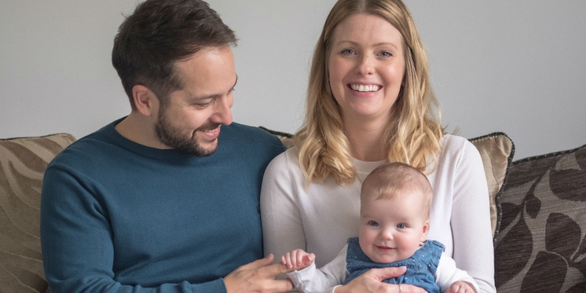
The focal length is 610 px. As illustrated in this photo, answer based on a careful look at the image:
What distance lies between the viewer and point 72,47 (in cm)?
304

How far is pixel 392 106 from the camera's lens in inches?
85.8

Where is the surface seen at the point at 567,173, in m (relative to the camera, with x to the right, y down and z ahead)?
(0.97, 0.10, 2.15)

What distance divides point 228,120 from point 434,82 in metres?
1.48

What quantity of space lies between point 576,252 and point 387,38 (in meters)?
0.94

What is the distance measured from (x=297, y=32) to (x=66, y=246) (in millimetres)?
1721

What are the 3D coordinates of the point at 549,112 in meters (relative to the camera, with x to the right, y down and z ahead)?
(1.29, -0.17, 3.07)

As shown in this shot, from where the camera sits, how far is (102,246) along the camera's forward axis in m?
1.89

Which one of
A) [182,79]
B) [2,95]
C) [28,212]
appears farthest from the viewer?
[2,95]

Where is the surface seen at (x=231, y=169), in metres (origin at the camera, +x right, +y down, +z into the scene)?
(-0.22, 0.08, 2.15)

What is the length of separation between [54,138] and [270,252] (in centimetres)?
111

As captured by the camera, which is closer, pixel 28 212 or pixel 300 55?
pixel 28 212

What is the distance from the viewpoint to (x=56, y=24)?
3.02 metres

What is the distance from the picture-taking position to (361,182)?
6.91 ft

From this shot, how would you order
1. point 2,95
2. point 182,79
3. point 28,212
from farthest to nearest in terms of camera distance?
point 2,95, point 28,212, point 182,79

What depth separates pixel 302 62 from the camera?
3.17 metres

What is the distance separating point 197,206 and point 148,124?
319mm

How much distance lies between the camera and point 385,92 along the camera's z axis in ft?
6.69

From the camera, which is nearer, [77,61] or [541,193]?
[541,193]

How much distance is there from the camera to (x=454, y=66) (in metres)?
3.10

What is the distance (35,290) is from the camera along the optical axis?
7.24 feet

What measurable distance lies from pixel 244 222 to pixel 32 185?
2.98ft

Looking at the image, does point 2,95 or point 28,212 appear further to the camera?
point 2,95
